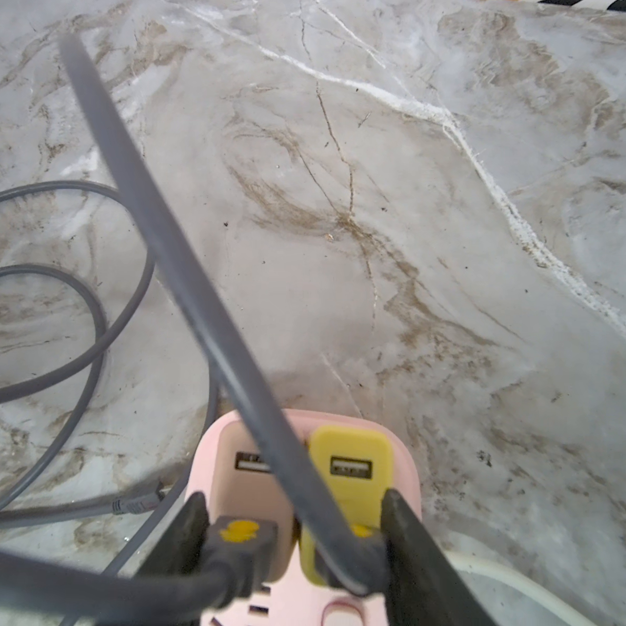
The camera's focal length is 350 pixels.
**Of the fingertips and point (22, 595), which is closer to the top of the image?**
The fingertips are closer to the top edge than point (22, 595).

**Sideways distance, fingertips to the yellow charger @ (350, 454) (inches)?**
Roughly 0.6 in to the right for the yellow charger @ (350, 454).

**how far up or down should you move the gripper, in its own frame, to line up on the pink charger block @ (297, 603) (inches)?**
In the gripper's frame, the vertical correction needed to align with the pink charger block @ (297, 603) is 2.4 in down.

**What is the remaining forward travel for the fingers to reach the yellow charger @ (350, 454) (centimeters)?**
The yellow charger @ (350, 454): 1.3 cm.

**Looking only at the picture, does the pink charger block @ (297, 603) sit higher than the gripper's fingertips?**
No.

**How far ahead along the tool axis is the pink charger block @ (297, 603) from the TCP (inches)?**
The pink charger block @ (297, 603): 0.4 in.

